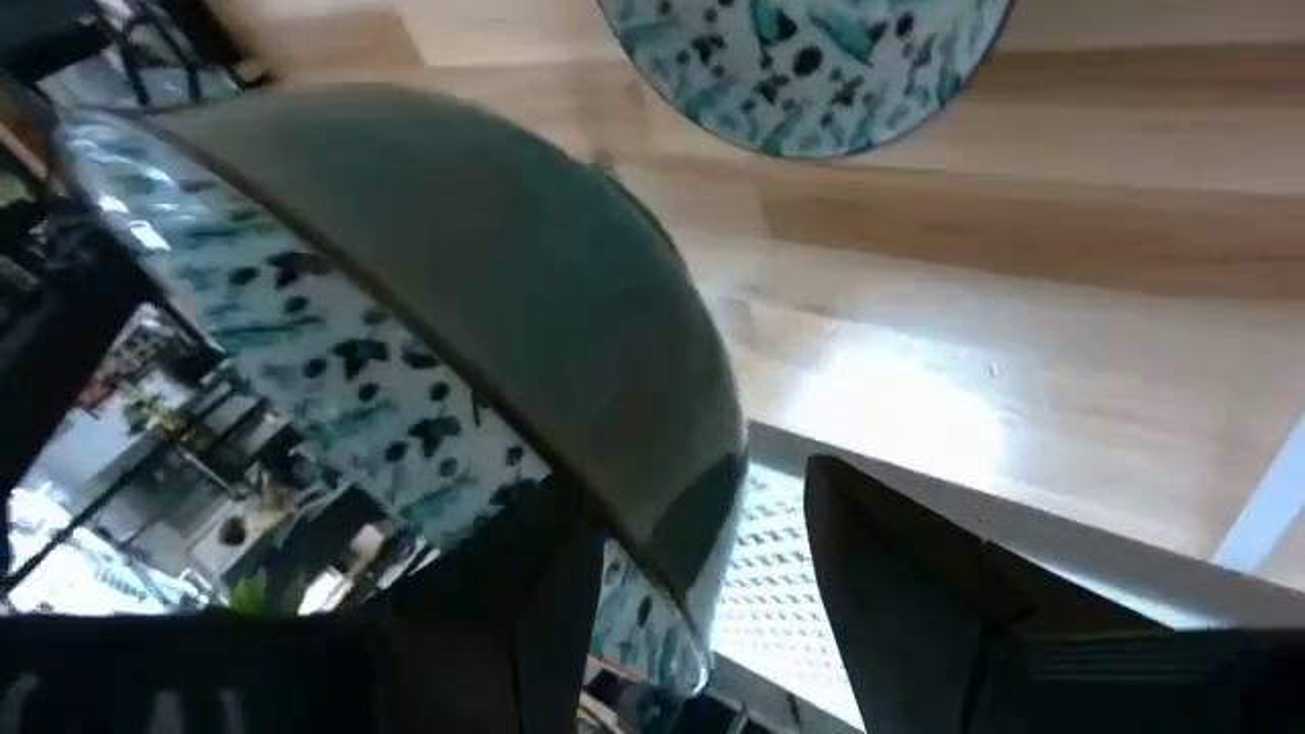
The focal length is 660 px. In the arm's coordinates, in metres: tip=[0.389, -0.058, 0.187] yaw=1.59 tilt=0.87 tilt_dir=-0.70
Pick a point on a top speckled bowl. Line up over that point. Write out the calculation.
Top speckled bowl: at (808, 78)
Where the gripper would land: (1073, 35)
Error right in the image ≈ -0.063 m
Error up in the image ≈ -0.019 m
Image right, in the arm's axes = (cos(yaw), sin(yaw)) = (cos(1.59), sin(1.59)) = (-0.019, 1.000)
Image up, in the arm's axes = (-sin(yaw), cos(yaw)) = (-1.000, -0.019)
Move = error right × image right + error up × image up = -0.063 × (-0.019, 1.000) + (-0.019) × (-1.000, -0.019) = (0.020, -0.063) m
Goal = tip + move = (0.389, -0.058) + (0.020, -0.063) = (0.409, -0.121) m
Distance to move = √(0.020² + (-0.063)²) = 0.066 m
Already lined up (within 0.02 m)? 0.066 ≥ 0.02, so no
